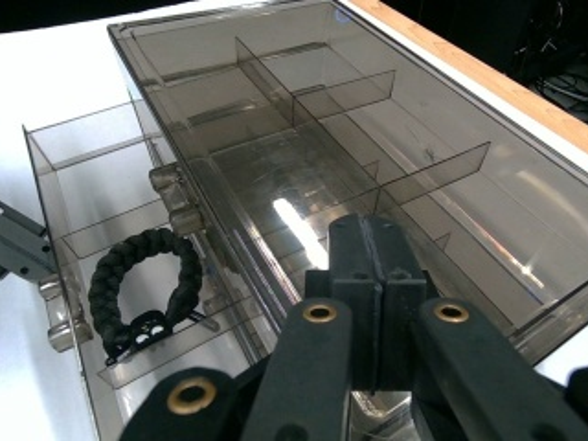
From the lens, point [353, 236] is about 9.6 centimeters away.
Seen from the camera, the drawer at [76, 186] lies at a depth of 28.5 centimeters.
The vector from point [4, 327] to the drawer at [76, 186] has a length of 10.4 centimeters.
The distance between the lens and point [416, 283] is 7.6 centimeters.
The camera sees point [39, 54] at a depth of 40.2 centimeters.
